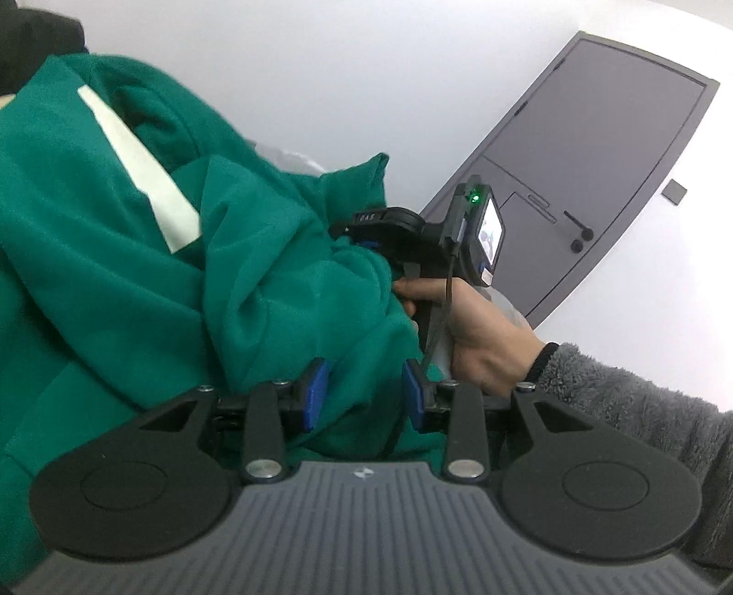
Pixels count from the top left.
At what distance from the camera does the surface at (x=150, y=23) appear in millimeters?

833

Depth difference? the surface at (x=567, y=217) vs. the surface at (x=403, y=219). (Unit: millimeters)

1032

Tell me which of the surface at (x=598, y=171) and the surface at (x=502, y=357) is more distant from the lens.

surface at (x=598, y=171)

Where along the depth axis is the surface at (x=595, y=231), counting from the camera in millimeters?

1190

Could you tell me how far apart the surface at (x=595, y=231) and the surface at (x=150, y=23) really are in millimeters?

2008

